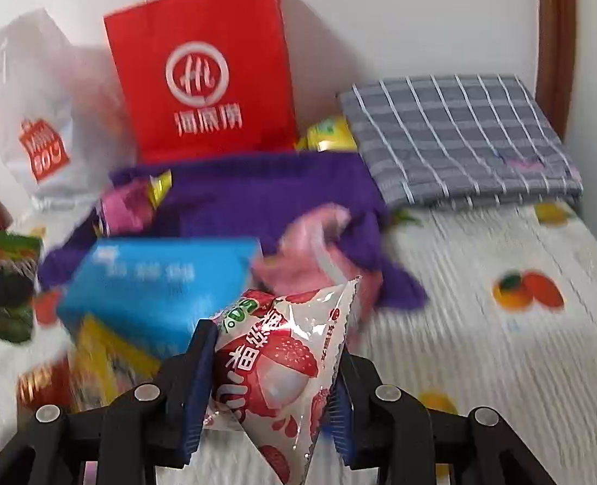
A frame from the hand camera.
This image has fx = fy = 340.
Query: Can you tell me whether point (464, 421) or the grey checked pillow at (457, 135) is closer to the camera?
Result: point (464, 421)
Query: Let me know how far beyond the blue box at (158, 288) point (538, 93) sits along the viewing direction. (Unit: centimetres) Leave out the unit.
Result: 24.4
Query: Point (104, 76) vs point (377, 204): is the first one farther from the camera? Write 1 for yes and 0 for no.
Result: 1
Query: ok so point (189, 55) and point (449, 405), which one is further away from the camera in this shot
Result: point (189, 55)
